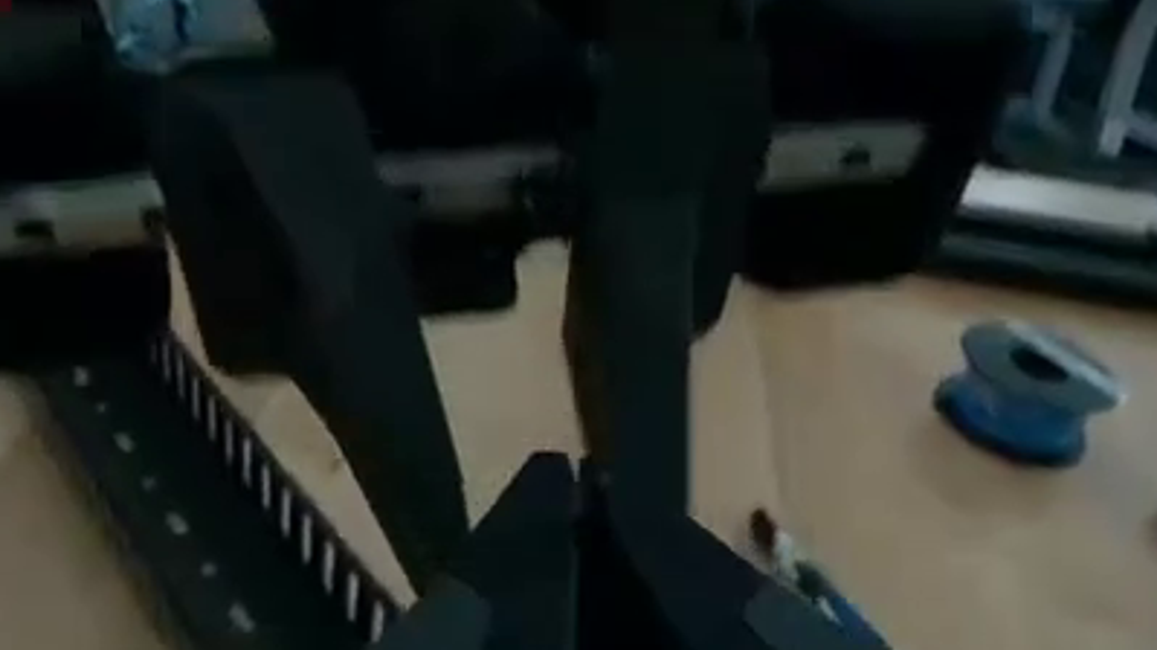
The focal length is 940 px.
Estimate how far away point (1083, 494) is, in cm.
40.9
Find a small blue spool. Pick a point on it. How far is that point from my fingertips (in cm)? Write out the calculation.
Where the fingertips would meet: pixel (576, 497), depth ≈ 10.9 cm
Small blue spool: pixel (1019, 401), depth ≈ 41.4 cm
Ahead = object depth − fingertip depth = 41.4 − 10.9 = 30.5 cm
Right of the fingertips ≈ 22.6 cm
Down from the fingertips ≈ 1.0 cm
Total distance = √(ahead² + right² + down²) = √(30.5² + 22.6² + 1.0²) = 38.0 cm
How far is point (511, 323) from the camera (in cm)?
47.3
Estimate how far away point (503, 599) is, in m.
0.070
